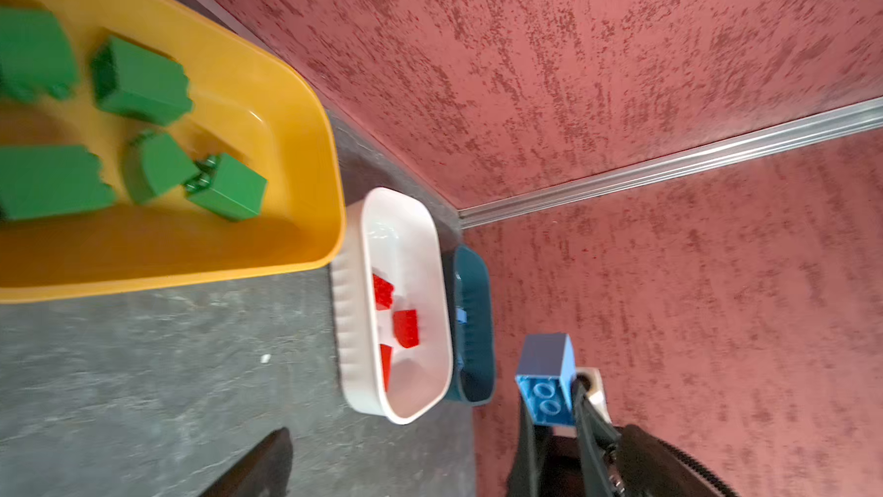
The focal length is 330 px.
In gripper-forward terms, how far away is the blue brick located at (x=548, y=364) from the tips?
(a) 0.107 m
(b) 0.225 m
(a)
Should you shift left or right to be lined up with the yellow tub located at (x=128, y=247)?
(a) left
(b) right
(a)
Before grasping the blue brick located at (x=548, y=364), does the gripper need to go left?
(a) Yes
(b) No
(b)
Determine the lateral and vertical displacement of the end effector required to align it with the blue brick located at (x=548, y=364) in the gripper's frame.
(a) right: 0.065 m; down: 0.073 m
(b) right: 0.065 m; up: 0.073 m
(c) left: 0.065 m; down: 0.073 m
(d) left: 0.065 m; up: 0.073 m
(a)
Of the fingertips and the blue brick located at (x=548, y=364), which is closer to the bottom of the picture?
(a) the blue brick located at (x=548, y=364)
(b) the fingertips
(b)
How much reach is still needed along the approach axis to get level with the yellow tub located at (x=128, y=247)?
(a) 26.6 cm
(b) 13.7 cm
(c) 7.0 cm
(b)
